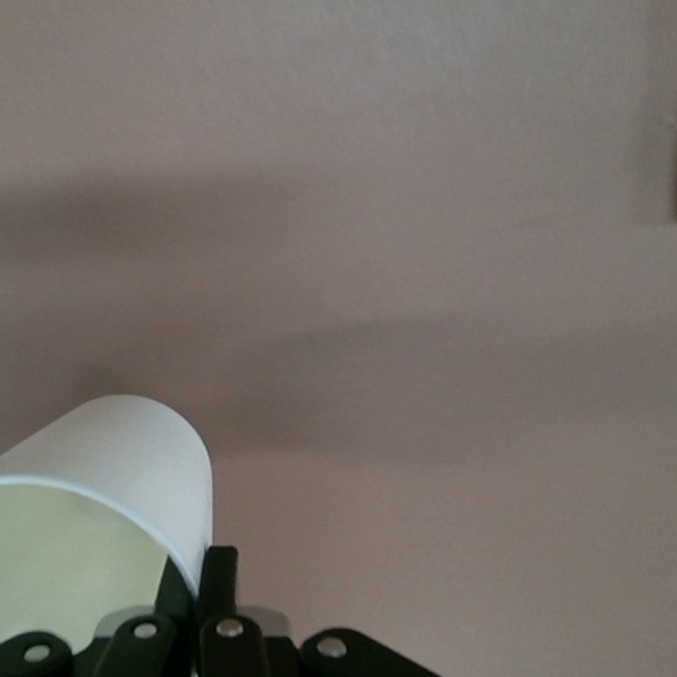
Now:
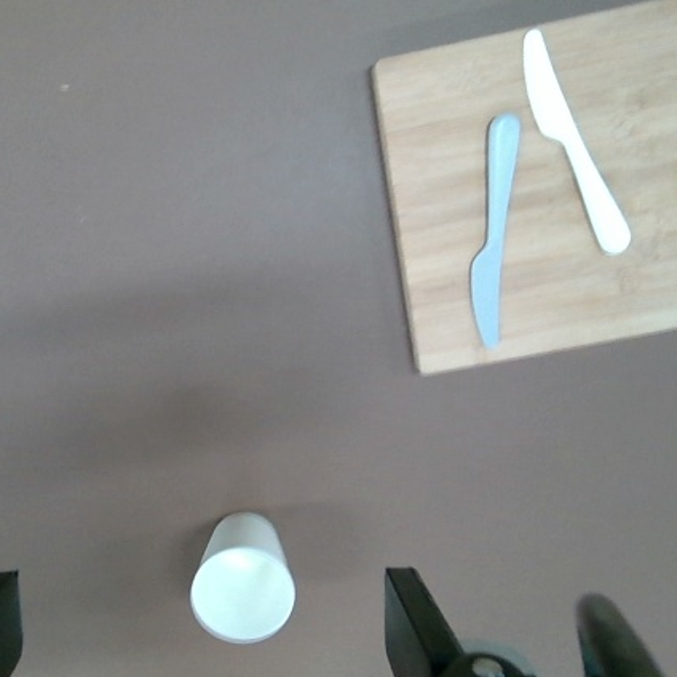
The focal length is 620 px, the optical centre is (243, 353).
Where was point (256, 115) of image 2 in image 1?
out of view
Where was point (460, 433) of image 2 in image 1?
out of view
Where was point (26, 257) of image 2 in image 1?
out of view
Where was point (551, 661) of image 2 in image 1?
out of view
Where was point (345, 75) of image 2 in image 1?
out of view
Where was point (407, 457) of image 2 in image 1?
[619, 379]
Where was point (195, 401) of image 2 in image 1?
[228, 232]
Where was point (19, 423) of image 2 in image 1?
out of view
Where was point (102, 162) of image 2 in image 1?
out of view
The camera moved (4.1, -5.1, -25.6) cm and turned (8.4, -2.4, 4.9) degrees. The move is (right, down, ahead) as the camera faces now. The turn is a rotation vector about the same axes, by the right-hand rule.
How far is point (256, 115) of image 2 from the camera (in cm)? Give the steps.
In image 1: out of view, so can't triangulate
Depth by eye ≈ 46.1 cm
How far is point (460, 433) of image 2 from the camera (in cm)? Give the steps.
In image 1: out of view, so can't triangulate
Depth by eye ≈ 50.9 cm
